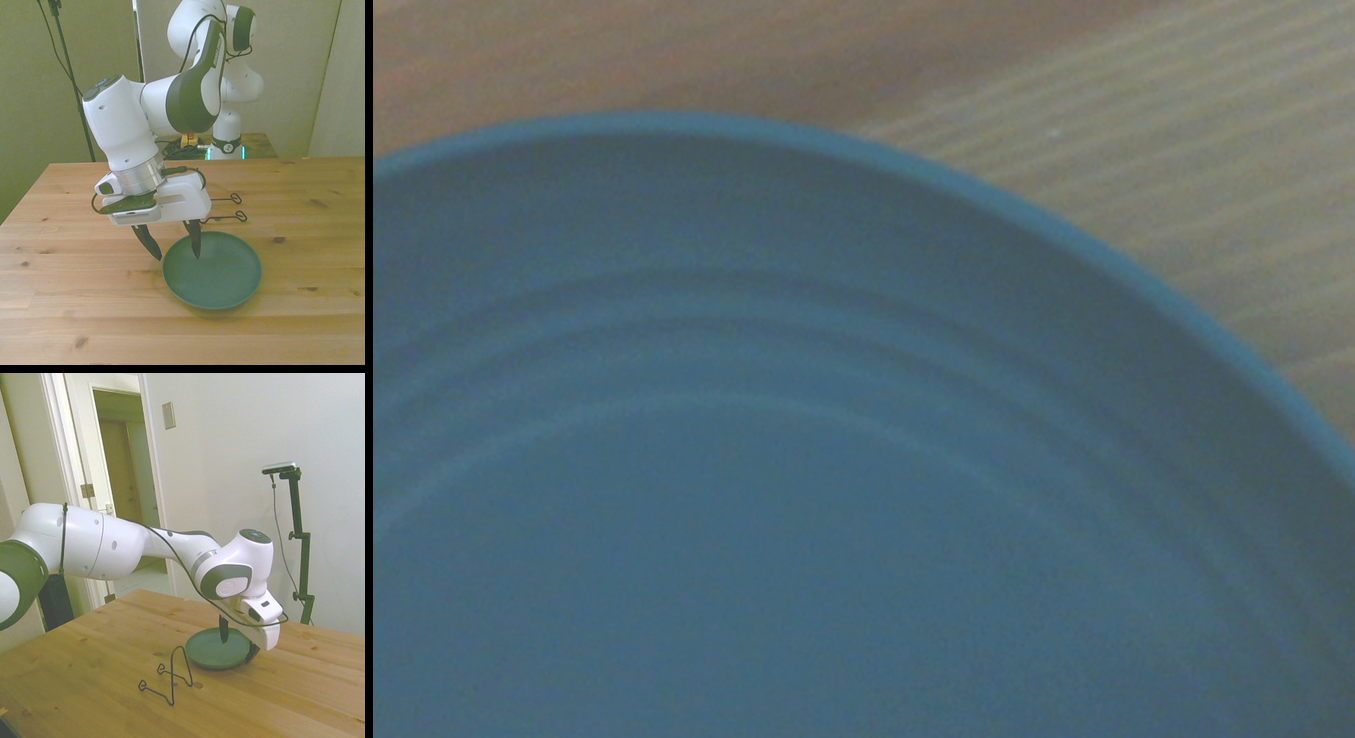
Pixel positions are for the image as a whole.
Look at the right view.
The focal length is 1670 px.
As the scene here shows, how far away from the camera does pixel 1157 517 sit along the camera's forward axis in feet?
0.58

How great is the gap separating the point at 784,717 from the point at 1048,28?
0.08 m

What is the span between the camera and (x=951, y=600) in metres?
0.18

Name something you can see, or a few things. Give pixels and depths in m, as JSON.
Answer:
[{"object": "dish", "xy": [746, 694], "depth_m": 0.190}]

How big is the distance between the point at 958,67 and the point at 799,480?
0.164ft

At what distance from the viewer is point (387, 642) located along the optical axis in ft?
0.67

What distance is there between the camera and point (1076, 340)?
0.576 feet

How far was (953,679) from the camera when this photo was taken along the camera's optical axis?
182mm

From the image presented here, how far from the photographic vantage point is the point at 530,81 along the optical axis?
20.8cm

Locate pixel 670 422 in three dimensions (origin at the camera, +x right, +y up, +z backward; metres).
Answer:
(-0.022, -0.006, -0.195)

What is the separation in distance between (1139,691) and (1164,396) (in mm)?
32

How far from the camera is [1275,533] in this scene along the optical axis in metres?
0.17

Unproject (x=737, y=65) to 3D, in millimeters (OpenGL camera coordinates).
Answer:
(-15, 36, -199)

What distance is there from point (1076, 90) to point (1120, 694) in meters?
0.07

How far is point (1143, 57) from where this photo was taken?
18.2cm
